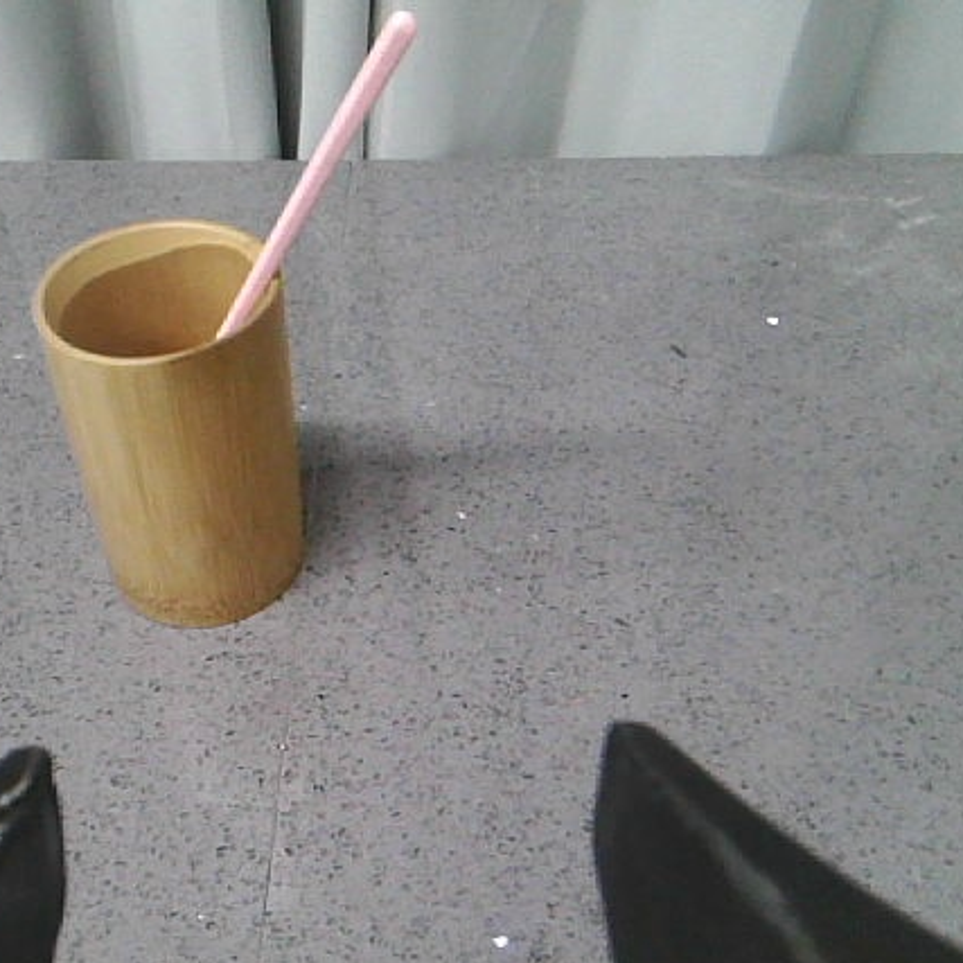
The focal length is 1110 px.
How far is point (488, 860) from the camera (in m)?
0.355
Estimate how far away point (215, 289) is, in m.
0.398
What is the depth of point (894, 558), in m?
0.437
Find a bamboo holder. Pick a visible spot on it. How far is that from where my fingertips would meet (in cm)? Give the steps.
Where the fingertips would meet: at (348, 819), depth ≈ 11.7 cm
Bamboo holder: at (174, 411), depth ≈ 34.5 cm
Forward = object depth - fingertip depth = 34.5 - 11.7 = 22.8 cm
Right of the fingertips ≈ -4.8 cm
Down from the fingertips ≈ -6.4 cm
Straight-line distance = √(forward² + right² + down²) = √(22.8² + (-4.8)² + (-6.4)²) = 24.2 cm
